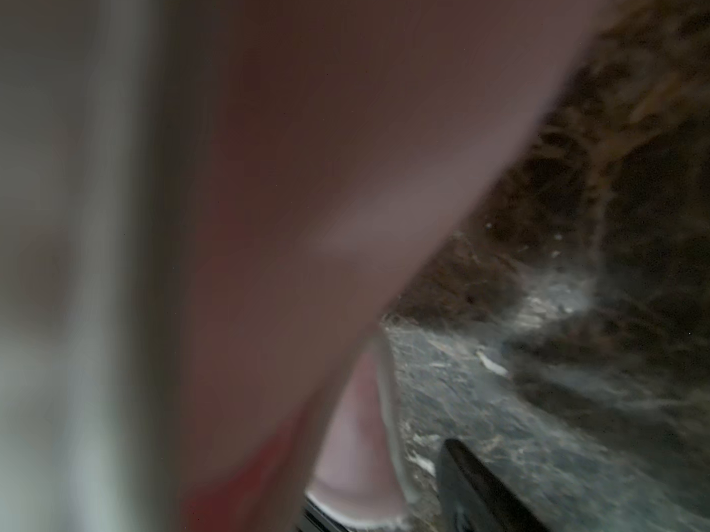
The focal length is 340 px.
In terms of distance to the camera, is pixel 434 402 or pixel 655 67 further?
pixel 434 402

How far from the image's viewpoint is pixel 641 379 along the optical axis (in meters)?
0.094

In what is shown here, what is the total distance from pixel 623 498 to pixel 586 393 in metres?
0.030

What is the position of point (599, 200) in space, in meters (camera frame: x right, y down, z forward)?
(0.055, -0.014, 0.087)

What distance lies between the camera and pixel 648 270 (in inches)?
3.39

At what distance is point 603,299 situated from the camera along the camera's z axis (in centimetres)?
9.3

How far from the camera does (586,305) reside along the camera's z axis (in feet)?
0.312

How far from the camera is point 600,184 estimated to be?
86 mm

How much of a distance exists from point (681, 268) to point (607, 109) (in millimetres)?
35

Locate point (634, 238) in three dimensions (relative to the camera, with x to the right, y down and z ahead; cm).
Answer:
(6.1, -0.6, 8.6)

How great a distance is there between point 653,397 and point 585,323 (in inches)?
0.83

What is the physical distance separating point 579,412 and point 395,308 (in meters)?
0.058

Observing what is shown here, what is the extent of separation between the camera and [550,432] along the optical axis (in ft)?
0.364

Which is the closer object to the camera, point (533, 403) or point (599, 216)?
point (599, 216)

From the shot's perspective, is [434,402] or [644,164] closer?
[644,164]

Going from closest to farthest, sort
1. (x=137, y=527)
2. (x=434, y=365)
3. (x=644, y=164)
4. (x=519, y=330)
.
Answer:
(x=137, y=527) → (x=644, y=164) → (x=519, y=330) → (x=434, y=365)

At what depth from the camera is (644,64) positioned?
7.6cm

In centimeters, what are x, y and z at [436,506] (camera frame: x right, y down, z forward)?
(3.3, 9.6, 15.1)

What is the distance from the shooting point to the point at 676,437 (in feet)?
0.308

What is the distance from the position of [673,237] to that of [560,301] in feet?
0.082

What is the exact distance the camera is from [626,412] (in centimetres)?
9.8

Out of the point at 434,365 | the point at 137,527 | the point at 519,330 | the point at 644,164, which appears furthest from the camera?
the point at 434,365
